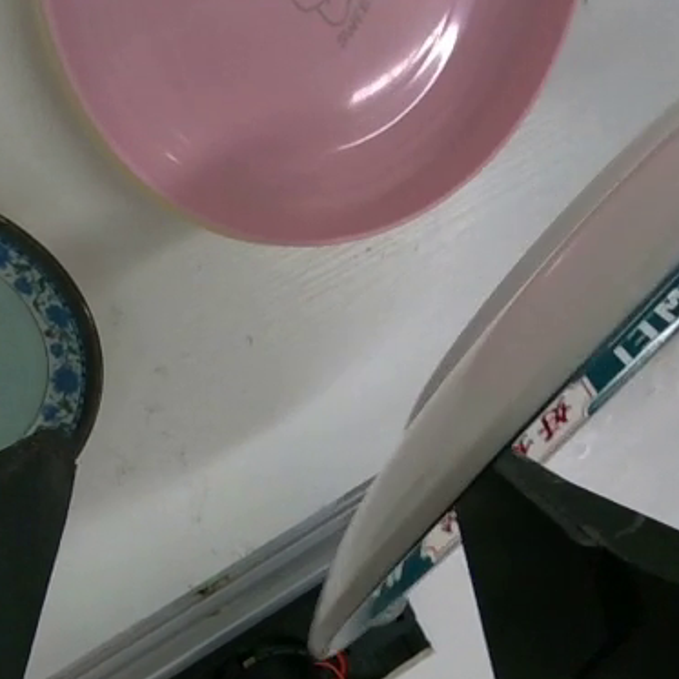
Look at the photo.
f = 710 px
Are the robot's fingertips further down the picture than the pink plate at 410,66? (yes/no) Yes.
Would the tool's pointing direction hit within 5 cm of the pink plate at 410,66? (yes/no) no
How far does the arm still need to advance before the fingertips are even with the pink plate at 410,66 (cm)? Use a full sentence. Measured along the approach axis, the fingertips are short of the pink plate at 410,66 by 20.1 cm.
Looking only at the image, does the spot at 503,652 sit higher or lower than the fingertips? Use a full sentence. In the image, the spot at 503,652 appears lower than the fingertips.
